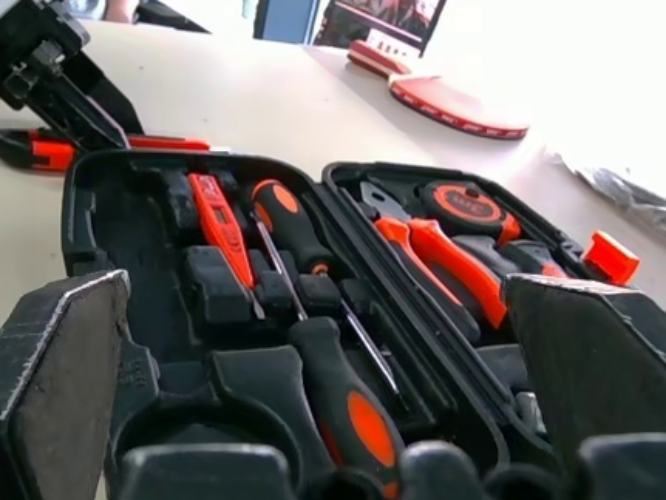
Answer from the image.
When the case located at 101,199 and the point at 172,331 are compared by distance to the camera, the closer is the point at 172,331.
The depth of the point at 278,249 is 0.292 m.
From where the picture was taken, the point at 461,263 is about 0.324 m away.
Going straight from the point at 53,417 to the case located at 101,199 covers 0.248 m.
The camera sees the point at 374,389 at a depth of 0.227 m.
